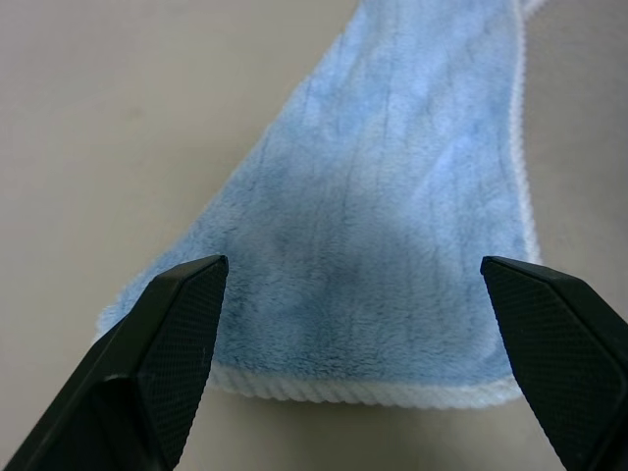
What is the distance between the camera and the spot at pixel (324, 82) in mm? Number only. 202
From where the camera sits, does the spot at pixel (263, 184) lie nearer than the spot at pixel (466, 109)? yes
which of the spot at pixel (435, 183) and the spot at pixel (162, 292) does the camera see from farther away spot at pixel (435, 183)
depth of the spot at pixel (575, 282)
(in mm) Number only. 75
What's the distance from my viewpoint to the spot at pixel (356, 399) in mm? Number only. 126
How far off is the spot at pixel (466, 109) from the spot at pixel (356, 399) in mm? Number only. 152
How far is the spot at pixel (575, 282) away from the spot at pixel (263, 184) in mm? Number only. 116
